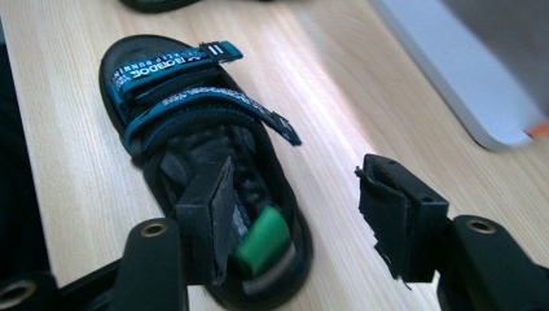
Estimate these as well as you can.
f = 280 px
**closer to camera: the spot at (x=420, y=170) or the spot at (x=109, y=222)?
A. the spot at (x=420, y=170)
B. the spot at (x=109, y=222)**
B

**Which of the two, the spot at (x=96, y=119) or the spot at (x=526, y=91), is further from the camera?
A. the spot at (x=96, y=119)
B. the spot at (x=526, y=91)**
B

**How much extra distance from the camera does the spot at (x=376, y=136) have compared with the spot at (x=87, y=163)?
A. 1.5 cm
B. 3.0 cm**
B

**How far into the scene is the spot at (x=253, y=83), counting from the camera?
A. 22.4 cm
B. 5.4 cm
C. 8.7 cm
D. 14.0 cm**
A

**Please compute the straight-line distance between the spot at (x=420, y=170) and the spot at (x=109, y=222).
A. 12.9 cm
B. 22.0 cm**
B

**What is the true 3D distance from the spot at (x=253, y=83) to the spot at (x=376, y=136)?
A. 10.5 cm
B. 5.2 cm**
A

